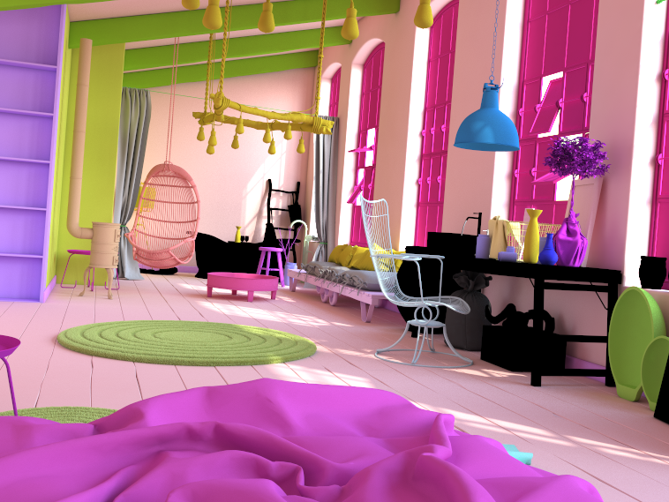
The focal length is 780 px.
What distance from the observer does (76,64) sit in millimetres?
9955

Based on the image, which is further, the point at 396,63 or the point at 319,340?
the point at 396,63

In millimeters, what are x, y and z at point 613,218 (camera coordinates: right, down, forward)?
(2017, -235, 5559)

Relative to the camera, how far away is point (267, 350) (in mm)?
5612

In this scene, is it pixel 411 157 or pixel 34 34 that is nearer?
pixel 34 34

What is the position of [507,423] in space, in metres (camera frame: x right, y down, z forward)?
(0.91, 0.91, 4.11)

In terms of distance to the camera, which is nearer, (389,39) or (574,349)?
(574,349)

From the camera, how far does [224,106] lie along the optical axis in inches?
346

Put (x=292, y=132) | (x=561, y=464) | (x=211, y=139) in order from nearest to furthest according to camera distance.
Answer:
(x=561, y=464) → (x=211, y=139) → (x=292, y=132)

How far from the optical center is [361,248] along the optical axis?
971 centimetres

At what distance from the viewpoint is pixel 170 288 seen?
415 inches

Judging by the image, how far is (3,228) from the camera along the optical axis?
315 inches

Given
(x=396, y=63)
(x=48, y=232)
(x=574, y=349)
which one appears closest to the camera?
(x=574, y=349)

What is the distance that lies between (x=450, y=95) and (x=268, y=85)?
571cm

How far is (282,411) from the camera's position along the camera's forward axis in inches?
87.7

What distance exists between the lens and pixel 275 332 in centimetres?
661

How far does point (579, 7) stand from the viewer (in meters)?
6.52

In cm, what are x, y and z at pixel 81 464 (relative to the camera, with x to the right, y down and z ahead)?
(-55, 47, 175)

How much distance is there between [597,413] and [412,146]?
5607mm

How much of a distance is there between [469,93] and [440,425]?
251 inches

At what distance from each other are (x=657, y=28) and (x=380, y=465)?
476cm

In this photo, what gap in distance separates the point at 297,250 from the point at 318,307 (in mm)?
4934

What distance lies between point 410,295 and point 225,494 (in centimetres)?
604
